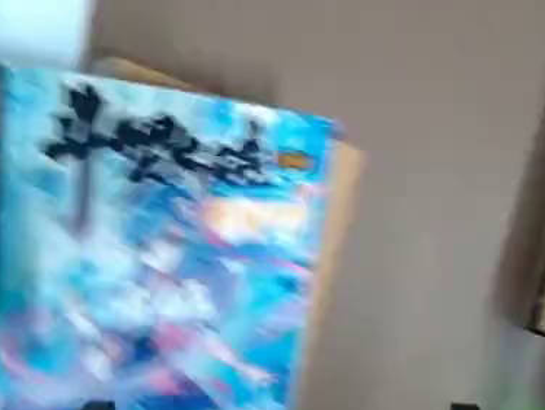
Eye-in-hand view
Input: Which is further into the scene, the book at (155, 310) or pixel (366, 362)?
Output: Pixel (366, 362) is the more distant one.
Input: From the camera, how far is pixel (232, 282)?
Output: Depth: 25.9 cm.
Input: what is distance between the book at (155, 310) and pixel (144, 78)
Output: About 9.6 cm, straight-line.
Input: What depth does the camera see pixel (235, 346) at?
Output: Estimated at 26.9 cm.
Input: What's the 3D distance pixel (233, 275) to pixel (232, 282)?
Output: approx 0.3 cm
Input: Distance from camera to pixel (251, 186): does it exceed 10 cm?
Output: Yes
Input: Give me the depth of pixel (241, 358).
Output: Estimated at 27.3 cm.
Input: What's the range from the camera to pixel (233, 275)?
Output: It's roughly 25.8 cm from the lens.
